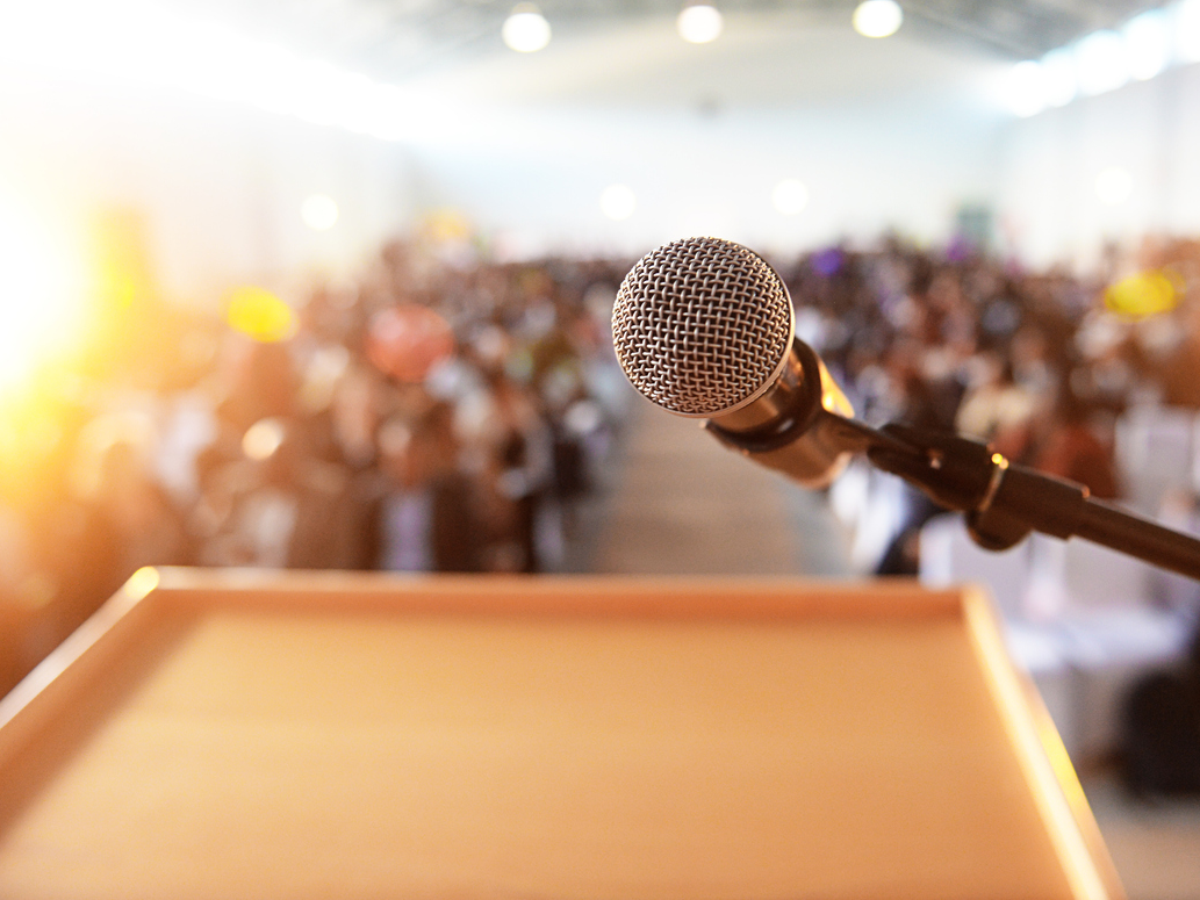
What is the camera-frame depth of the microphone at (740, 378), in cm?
57.9
